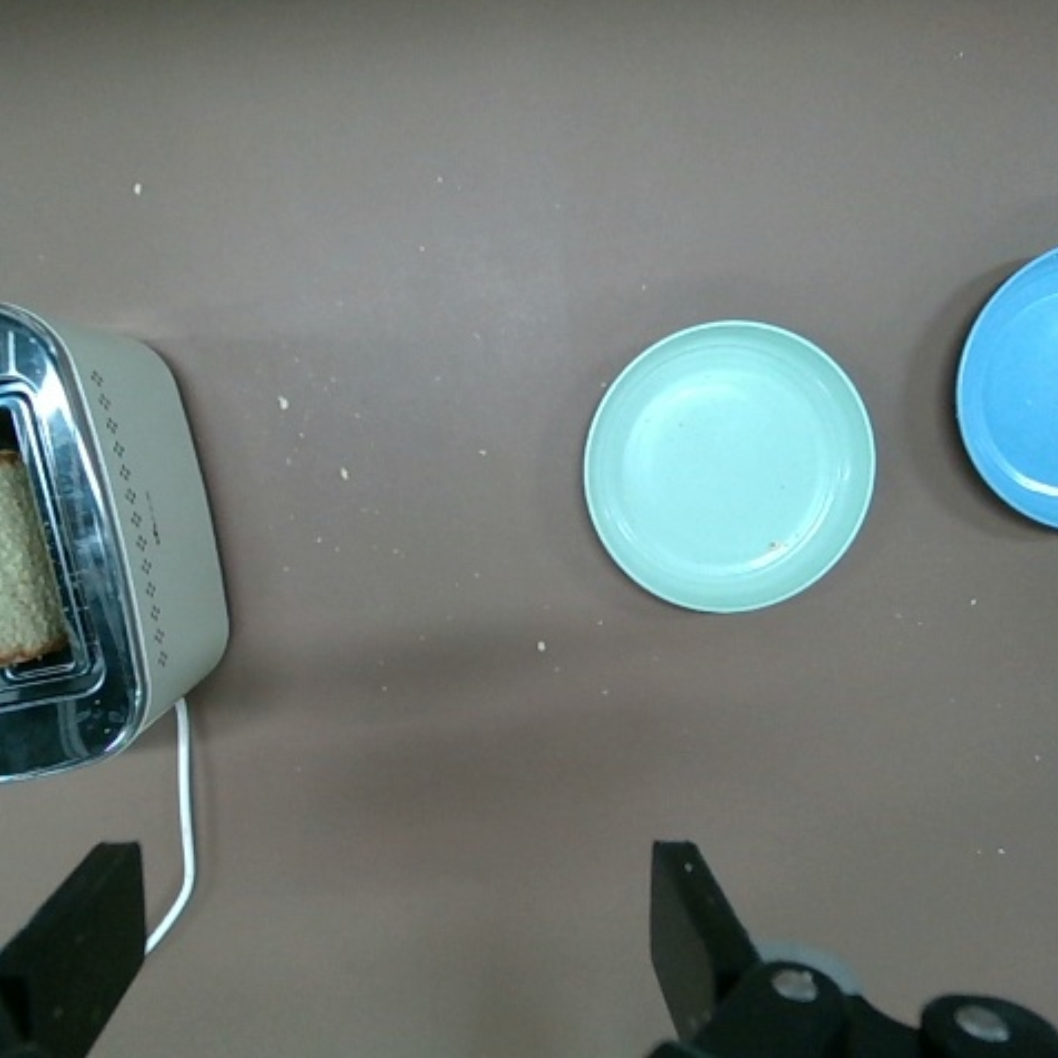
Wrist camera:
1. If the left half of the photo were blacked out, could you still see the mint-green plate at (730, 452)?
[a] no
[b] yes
[b]
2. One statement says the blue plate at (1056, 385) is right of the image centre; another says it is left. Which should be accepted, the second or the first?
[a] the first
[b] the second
[a]
